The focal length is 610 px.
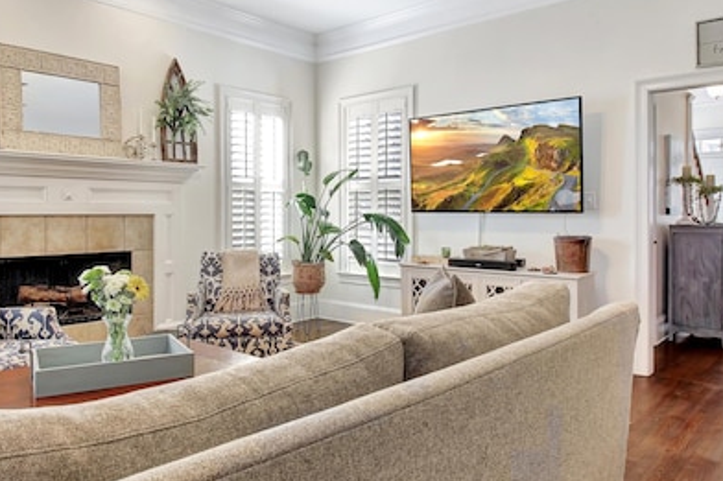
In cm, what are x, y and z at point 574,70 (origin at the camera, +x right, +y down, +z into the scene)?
(159, -128, 475)

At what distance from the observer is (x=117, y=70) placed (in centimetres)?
456

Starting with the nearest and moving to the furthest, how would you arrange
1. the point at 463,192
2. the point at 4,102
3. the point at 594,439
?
1. the point at 594,439
2. the point at 4,102
3. the point at 463,192

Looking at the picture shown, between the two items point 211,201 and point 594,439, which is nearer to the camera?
point 594,439

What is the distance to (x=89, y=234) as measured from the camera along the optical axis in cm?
436

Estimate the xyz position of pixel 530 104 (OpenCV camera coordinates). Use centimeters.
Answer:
(128, -105, 482)

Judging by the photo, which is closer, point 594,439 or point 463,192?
point 594,439

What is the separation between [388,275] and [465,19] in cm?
240

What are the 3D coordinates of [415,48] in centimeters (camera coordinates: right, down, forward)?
(48, -175, 562)

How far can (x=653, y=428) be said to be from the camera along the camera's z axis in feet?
11.1

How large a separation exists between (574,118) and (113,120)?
3.46 meters

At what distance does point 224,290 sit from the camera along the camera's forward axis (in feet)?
13.8

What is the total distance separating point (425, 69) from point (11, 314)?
397 cm

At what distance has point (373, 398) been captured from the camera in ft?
3.45

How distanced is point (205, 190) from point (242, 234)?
0.56 m

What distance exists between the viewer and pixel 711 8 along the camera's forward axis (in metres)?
4.16

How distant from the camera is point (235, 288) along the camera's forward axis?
4.21 meters

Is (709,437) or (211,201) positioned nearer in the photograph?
(709,437)

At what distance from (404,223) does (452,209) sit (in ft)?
1.95

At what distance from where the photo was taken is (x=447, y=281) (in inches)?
87.0

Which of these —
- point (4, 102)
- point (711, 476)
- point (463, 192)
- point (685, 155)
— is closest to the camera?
point (711, 476)

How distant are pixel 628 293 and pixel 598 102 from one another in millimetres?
1411

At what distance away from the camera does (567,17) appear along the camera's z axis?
4761 mm
